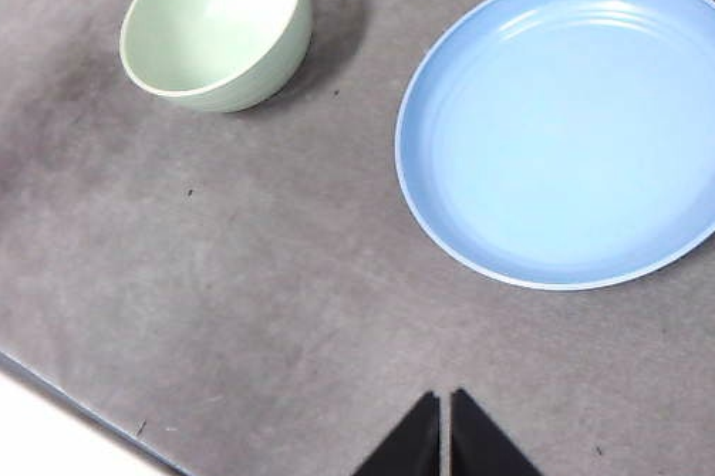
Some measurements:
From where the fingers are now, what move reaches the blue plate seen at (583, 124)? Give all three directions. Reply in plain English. 8.2 cm right, 1.0 cm up and 27.2 cm forward in the hand's frame.
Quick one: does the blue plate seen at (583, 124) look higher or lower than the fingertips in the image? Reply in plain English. The blue plate seen at (583, 124) is higher in the image.
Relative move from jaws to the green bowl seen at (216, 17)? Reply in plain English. Looks like 16.5 cm left, 6.6 cm up and 40.0 cm forward.
